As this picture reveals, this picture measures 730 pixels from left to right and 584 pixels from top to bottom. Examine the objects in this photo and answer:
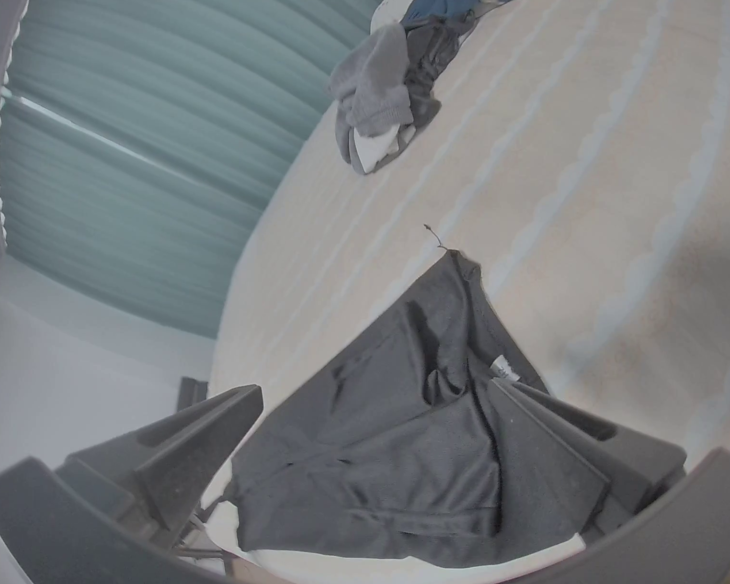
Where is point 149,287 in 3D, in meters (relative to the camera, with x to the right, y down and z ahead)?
(-1.883, 0.014, 1.763)

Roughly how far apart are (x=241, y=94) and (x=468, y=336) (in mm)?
1639

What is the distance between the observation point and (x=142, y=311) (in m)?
1.91

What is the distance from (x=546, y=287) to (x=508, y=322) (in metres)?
0.03

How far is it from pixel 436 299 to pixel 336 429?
0.500 feet

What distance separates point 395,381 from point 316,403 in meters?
0.13

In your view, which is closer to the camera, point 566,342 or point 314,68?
point 566,342

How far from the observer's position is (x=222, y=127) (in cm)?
115.3

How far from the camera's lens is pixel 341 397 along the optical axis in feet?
0.78

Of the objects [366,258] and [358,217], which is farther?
[358,217]

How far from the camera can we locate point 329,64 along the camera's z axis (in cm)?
105.5

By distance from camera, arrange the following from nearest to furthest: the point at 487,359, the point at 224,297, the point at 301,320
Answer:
the point at 487,359 → the point at 301,320 → the point at 224,297

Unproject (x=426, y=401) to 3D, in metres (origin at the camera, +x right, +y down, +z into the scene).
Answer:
(0.040, 0.073, 0.157)

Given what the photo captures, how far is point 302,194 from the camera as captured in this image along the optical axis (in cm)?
69.2

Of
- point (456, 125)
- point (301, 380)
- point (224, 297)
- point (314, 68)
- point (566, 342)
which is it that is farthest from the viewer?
point (224, 297)

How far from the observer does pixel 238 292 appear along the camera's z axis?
3.505ft

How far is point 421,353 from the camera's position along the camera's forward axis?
0.17m

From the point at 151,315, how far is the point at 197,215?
126.9cm

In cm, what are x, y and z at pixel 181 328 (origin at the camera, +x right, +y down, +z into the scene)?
(-185.7, 41.3, 219.8)

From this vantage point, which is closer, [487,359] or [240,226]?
[487,359]

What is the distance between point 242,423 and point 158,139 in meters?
1.83

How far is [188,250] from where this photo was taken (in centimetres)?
165.9

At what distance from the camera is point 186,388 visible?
6.513 ft
